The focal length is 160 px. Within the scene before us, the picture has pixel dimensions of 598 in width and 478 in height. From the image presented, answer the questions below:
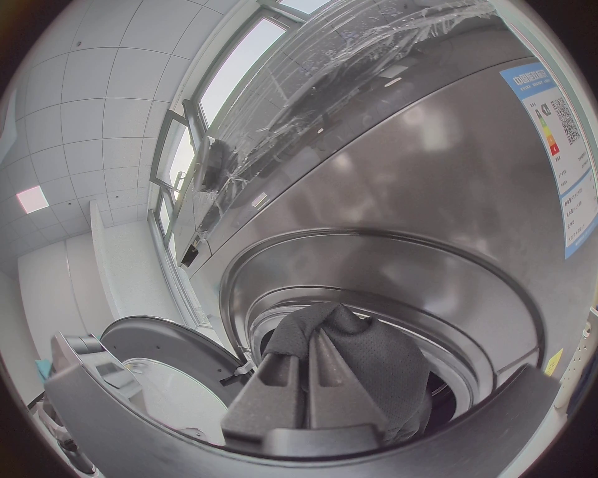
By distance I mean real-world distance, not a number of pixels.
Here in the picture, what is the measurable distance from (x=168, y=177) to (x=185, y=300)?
2271 millimetres

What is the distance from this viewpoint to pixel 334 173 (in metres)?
0.087

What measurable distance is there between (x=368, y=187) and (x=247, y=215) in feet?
0.333

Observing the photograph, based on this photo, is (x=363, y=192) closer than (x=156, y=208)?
Yes

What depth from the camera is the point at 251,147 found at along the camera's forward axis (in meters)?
0.106

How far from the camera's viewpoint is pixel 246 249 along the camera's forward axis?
153mm

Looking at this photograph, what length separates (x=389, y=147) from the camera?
67 mm

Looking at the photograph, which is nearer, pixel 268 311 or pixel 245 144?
pixel 245 144

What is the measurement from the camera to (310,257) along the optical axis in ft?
0.412

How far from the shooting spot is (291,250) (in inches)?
5.28

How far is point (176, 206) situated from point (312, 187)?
9.429 feet

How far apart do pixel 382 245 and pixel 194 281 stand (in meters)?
0.341

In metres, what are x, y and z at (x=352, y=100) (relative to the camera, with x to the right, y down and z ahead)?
(0.028, -0.073, 0.067)

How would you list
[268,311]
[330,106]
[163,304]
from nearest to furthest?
[330,106]
[268,311]
[163,304]

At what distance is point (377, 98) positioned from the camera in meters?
0.061

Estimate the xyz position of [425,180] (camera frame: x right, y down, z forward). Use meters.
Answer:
(0.059, -0.027, 0.062)

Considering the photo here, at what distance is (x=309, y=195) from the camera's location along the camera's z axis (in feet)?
0.325

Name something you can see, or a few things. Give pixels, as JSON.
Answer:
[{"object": "cloth", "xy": [374, 362]}]
